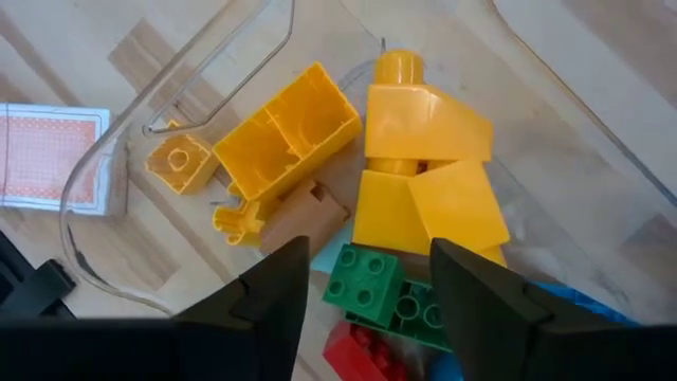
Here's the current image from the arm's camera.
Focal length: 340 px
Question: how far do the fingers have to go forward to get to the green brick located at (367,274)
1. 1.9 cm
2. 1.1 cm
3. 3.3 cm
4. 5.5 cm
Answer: 4. 5.5 cm

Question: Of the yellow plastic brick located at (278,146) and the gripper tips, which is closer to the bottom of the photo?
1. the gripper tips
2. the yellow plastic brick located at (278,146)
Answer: 1. the gripper tips

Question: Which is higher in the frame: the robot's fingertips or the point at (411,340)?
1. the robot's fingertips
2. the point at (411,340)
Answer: 1. the robot's fingertips

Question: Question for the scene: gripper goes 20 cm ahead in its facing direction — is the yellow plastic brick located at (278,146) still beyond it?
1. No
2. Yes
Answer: 1. No

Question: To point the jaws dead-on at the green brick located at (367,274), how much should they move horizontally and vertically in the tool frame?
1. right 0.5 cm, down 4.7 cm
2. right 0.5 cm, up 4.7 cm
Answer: 1. right 0.5 cm, down 4.7 cm

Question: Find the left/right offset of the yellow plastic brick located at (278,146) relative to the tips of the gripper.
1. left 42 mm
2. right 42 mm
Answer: 1. left 42 mm

